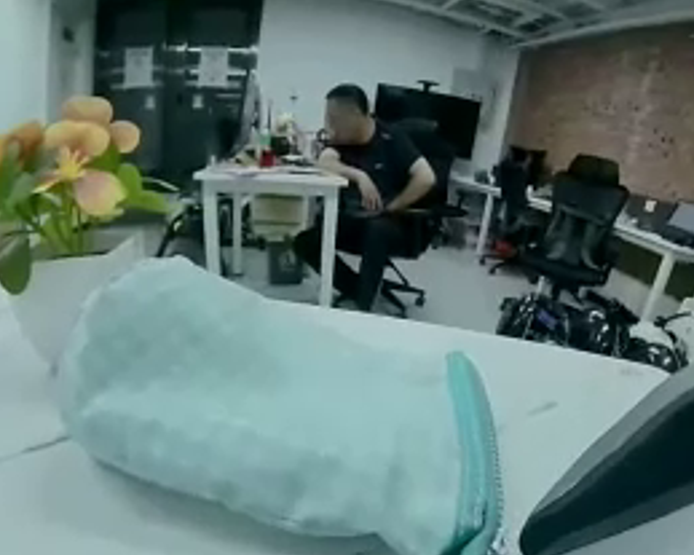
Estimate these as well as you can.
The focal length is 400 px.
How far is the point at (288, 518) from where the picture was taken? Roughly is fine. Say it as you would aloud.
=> twelve centimetres
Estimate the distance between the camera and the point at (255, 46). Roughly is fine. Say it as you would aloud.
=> four hundred twenty-seven centimetres
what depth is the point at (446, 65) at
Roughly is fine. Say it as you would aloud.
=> four hundred thirty-three centimetres
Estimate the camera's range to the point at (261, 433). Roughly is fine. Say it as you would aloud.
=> thirteen centimetres
